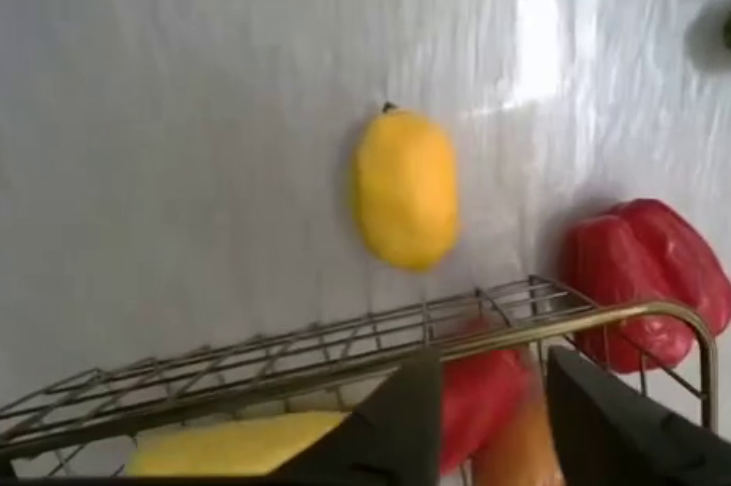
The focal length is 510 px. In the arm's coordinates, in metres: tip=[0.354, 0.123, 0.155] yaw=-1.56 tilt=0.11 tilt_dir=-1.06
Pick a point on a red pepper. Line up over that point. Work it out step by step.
Red pepper: pixel (479, 411)
Going straight down, the gripper lands at: (440, 241)
Error right in the picture ≈ 0.016 m
Error up in the picture ≈ -0.074 m
Picture right, in the arm's axes = (cos(yaw), sin(yaw)) = (cos(-1.56), sin(-1.56)) = (0.011, -1.000)
Picture up, in the arm's axes = (-sin(yaw), cos(yaw)) = (1.000, 0.011)
Move = error right · picture right + error up · picture up = 0.016 · (0.011, -1.000) + (-0.074) · (1.000, 0.011) = (-0.074, -0.017) m
Target = tip + move = (0.354, 0.123) + (-0.074, -0.017) = (0.280, 0.106) m
Distance to move = √((-0.074)² + (-0.017)²) = 0.076 m
Lined up before moving (within 0.02 m)? 0.076 ≥ 0.02, so no
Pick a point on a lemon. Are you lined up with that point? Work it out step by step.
Lemon: pixel (406, 188)
Going straight down, the gripper lands at: (440, 241)
Error right in the picture ≈ -0.015 m
Error up in the picture ≈ 0.024 m
Picture right, in the arm's axes = (cos(yaw), sin(yaw)) = (cos(-1.56), sin(-1.56)) = (0.011, -1.000)
Picture up, in the arm's axes = (-sin(yaw), cos(yaw)) = (1.000, 0.011)
Move = error right · picture right + error up · picture up = -0.015 · (0.011, -1.000) + 0.024 · (1.000, 0.011) = (0.024, 0.015) m
Target = tip + move = (0.354, 0.123) + (0.024, 0.015) = (0.378, 0.138) m
Distance to move = √(0.024² + 0.015²) = 0.028 m
Lined up (within 0.02 m)? 0.028 ≥ 0.02, so no
